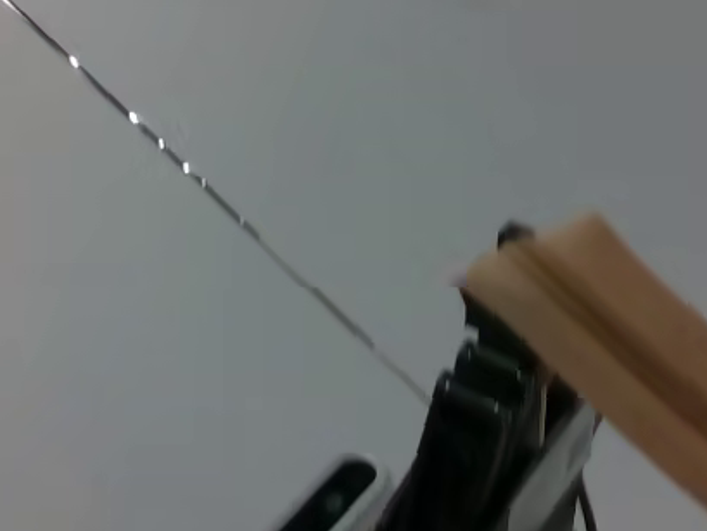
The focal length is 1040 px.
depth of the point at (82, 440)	75 cm
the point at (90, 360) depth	75 cm
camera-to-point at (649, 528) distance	76 cm
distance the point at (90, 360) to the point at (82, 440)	6 cm
